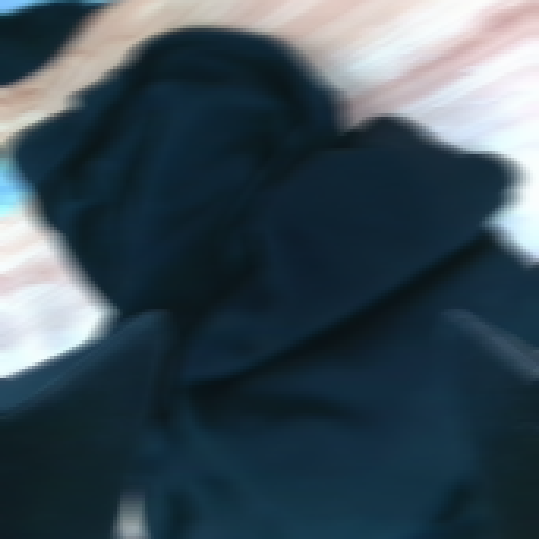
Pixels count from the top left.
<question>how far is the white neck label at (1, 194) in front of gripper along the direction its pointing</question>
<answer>About 12.9 cm</answer>
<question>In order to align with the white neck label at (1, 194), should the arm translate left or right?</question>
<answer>Left</answer>
